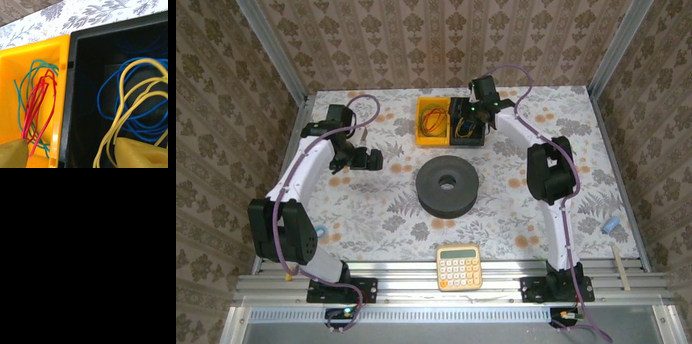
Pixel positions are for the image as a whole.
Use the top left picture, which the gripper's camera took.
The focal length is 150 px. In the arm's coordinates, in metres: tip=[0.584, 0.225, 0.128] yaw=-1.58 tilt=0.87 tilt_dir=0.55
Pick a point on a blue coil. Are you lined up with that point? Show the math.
Blue coil: at (106, 90)
Spot straight below the gripper: (97, 140)
Gap right in the picture ≈ -0.005 m (measured in the arm's xy plane; from this camera angle, the point appears right of the landing spot)
Gap up in the picture ≈ 0.058 m
Picture right, in the arm's axes = (cos(yaw), sin(yaw)) = (cos(-1.58), sin(-1.58)) = (-0.009, -1.000)
Picture up, in the arm's axes = (-sin(yaw), cos(yaw)) = (1.000, -0.009)
Move = gap right · picture right + gap up · picture up = -0.005 · (-0.009, -1.000) + 0.058 · (1.000, -0.009) = (0.058, 0.004) m
Goal = tip + move = (0.584, 0.225) + (0.058, 0.004) = (0.642, 0.229) m
Distance to move = √(0.058² + 0.004²) = 0.058 m
Lined up (within 0.02 m)? 0.058 ≥ 0.02, so no
